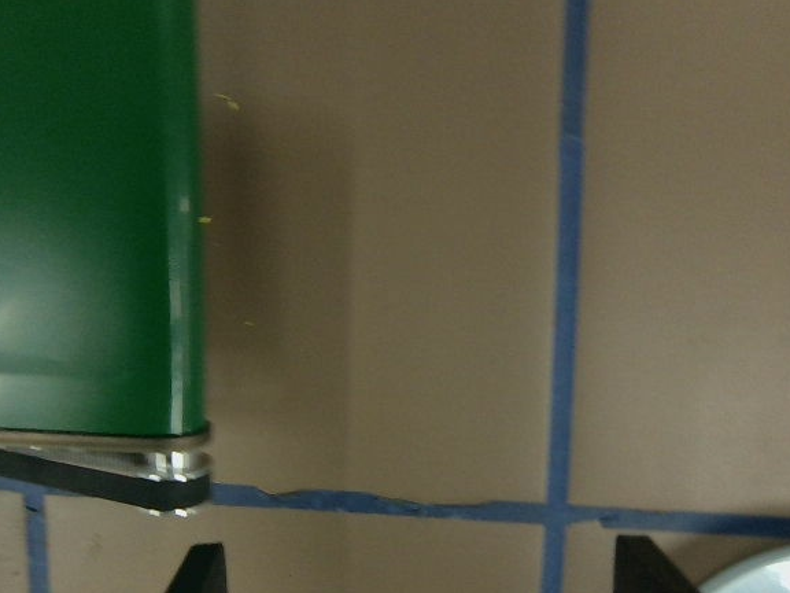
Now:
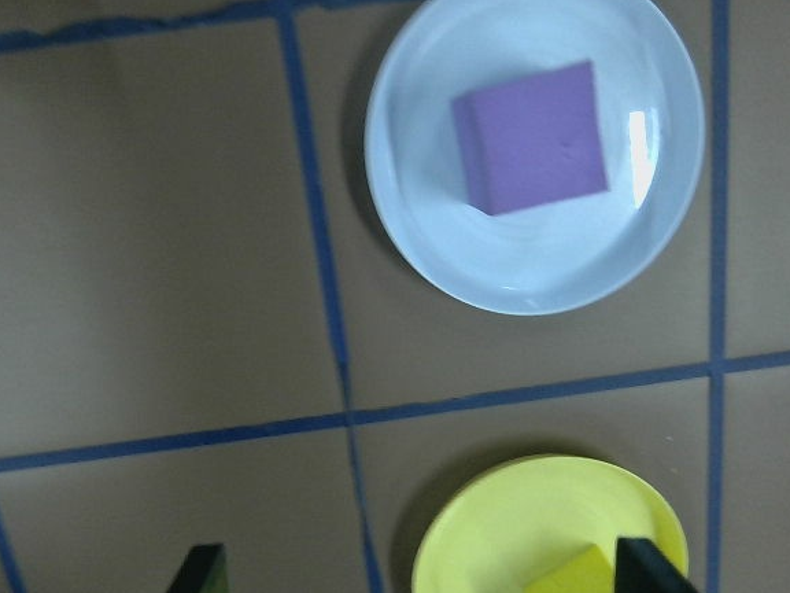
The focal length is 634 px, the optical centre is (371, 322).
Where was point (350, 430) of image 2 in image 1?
out of view
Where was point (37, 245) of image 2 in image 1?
out of view
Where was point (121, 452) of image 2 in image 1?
out of view
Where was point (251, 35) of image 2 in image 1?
[509, 536]
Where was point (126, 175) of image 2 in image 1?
out of view
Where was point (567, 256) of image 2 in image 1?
out of view
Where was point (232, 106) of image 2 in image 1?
out of view
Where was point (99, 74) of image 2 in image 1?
[323, 545]
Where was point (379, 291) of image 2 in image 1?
out of view
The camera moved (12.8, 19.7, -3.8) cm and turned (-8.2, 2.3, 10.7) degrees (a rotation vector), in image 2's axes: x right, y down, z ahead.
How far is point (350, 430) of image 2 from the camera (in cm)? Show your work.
Match in image 1: out of view, so can't triangulate
Depth by eye ≈ 40.6 cm
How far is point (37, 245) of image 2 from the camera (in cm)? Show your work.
Match in image 1: out of view, so can't triangulate
Depth by eye ≈ 36.4 cm
